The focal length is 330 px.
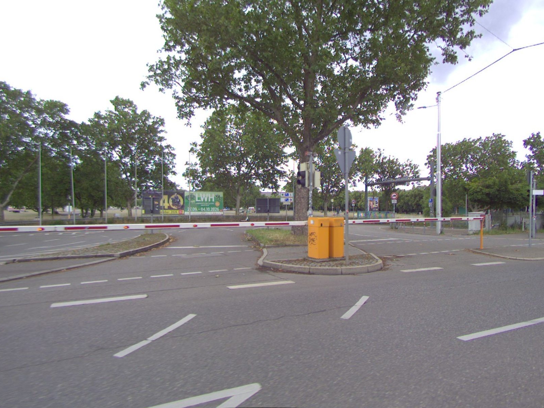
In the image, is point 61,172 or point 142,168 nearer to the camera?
point 61,172

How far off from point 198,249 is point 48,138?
32.8 m

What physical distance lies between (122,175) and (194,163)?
367 inches

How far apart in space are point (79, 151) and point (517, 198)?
3999 cm

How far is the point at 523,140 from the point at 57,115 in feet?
151

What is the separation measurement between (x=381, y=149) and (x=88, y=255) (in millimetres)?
47201

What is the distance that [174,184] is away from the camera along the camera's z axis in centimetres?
4470

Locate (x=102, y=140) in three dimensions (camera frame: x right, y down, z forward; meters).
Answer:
(-18.23, -6.52, 35.78)

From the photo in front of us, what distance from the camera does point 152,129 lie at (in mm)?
42196

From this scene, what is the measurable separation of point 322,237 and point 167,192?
3501 centimetres

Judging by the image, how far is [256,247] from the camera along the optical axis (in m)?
12.8

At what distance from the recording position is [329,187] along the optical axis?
50281 millimetres

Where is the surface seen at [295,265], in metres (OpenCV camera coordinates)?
(0.58, 1.46, 8.36)

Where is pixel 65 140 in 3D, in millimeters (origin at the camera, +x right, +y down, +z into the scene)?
(-22091, -6500, 35517)

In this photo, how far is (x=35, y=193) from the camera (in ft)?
127

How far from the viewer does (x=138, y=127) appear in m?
37.3

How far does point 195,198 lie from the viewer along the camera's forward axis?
42.3m

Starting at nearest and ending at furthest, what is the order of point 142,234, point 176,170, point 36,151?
point 142,234 < point 36,151 < point 176,170

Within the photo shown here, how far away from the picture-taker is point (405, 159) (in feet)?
164

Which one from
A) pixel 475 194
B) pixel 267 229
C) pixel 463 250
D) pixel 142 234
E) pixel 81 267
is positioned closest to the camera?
pixel 81 267

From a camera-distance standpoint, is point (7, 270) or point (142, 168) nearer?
point (7, 270)

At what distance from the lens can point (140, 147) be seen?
41083 mm

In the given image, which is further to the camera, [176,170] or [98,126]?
[176,170]
